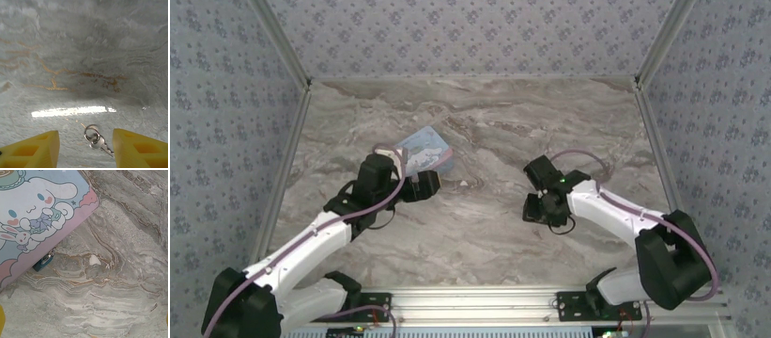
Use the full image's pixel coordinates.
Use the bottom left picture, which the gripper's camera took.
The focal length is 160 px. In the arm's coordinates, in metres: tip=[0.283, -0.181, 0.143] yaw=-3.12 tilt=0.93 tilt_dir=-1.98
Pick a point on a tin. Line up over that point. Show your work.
Tin: pixel (10, 202)
Where the gripper would land: (33, 314)
Offset right in the image ≈ -0.049 m
Offset up in the image ≈ 0.094 m
Image right, in the arm's axes = (cos(yaw), sin(yaw)) = (cos(-3.12), sin(-3.12)) = (-1.000, -0.022)
Image up, in the arm's axes = (-sin(yaw), cos(yaw)) = (0.022, -1.000)
Move = offset right × image right + offset up × image up = -0.049 × (-1.000, -0.022) + 0.094 × (0.022, -1.000) = (0.051, -0.093) m
New position = tip + move = (0.283, -0.181) + (0.051, -0.093) = (0.334, -0.274) m
Distance to move = √(0.051² + (-0.093)²) = 0.106 m
Lined up before the move (within 0.02 m)? 0.106 ≥ 0.02, so no
